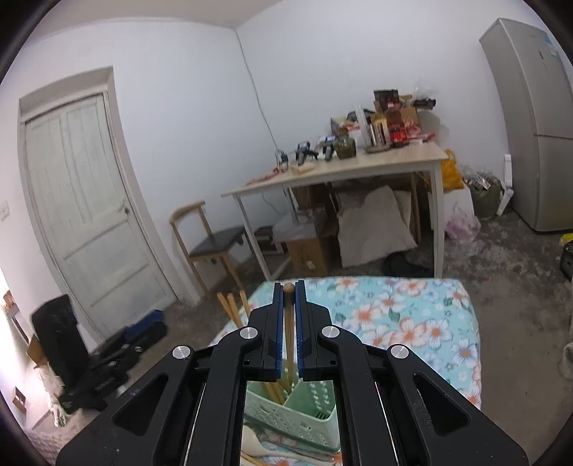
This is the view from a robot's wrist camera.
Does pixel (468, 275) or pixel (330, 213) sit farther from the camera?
pixel (330, 213)

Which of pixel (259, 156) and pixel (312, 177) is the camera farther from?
pixel (259, 156)

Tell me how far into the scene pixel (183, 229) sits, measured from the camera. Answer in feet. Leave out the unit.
5.1

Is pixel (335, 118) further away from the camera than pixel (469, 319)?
yes

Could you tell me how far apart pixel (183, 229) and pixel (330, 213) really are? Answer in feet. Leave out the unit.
3.6

